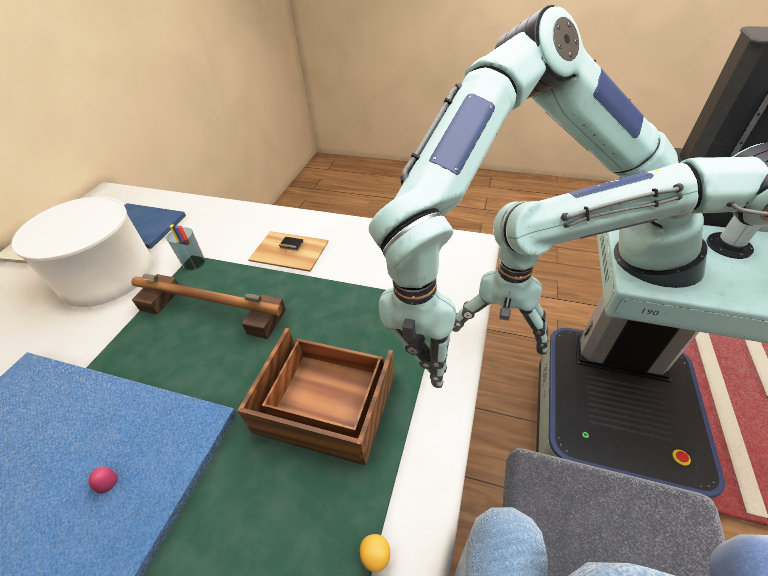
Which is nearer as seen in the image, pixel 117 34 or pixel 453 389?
pixel 453 389

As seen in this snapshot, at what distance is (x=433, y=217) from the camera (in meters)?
0.46

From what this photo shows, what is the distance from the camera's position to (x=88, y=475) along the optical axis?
0.74m

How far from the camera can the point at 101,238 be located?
99.9cm

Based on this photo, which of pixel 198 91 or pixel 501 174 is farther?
pixel 501 174

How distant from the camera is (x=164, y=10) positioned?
1693mm

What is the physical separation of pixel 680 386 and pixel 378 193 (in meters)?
2.02

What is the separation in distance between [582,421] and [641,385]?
0.898 ft

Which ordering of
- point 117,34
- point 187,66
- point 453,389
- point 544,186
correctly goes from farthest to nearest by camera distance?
1. point 544,186
2. point 187,66
3. point 117,34
4. point 453,389

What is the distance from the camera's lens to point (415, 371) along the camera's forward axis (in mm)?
886

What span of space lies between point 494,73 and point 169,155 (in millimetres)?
1773

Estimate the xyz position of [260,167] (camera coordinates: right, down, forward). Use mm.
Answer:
(-781, -762, 2555)

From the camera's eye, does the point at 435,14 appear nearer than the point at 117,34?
No

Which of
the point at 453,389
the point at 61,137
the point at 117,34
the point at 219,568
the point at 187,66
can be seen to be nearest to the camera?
the point at 219,568

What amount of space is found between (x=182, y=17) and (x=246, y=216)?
1.14 metres

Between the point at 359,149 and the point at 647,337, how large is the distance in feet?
8.05

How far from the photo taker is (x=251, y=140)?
241.8cm

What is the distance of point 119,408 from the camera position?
83.3 cm

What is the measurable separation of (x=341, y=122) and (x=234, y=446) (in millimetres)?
2726

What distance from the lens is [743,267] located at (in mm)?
880

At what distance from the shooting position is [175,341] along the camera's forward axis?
0.98m

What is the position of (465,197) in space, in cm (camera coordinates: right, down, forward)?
(54.8, -60.8, 271.3)

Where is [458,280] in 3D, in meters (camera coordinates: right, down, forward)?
(0.201, -0.020, 1.089)
